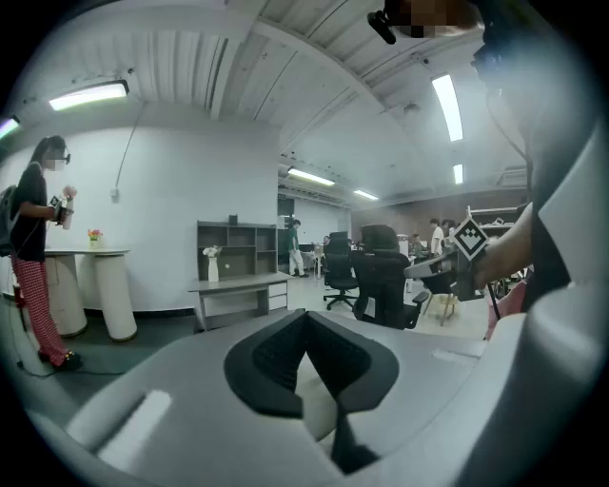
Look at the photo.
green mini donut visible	false
pixel of the desk	column 238, row 282
